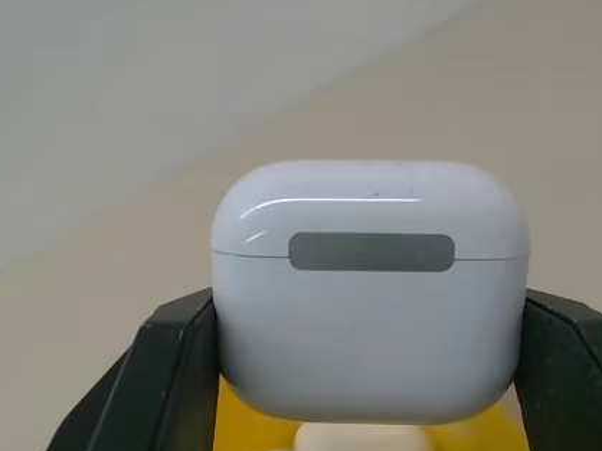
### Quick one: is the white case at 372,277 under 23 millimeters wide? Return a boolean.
false

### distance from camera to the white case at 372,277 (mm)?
83 millimeters

